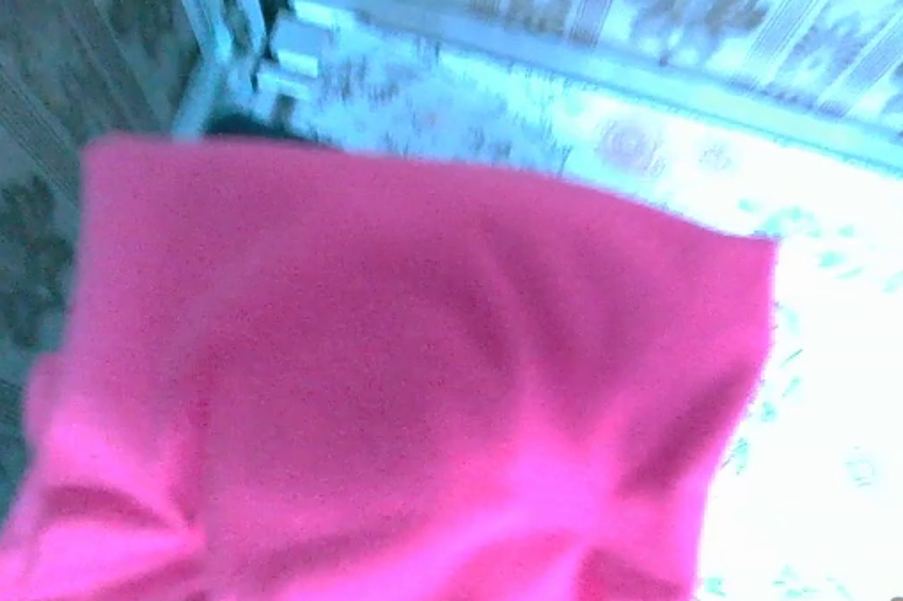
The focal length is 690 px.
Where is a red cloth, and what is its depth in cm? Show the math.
Location: (396, 415)
Endpoints: (29, 416), (694, 565)
Size in the image = sqrt((694 - 29)**2 + (565 - 416)**2) = 681 px
Real size ~ 15.4 cm
Distance = focal length * real size / size in the image = 690 * 15.4 / 681 = 15.6 cm
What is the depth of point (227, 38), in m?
0.342
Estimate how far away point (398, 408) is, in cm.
14.4
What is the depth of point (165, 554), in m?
0.149
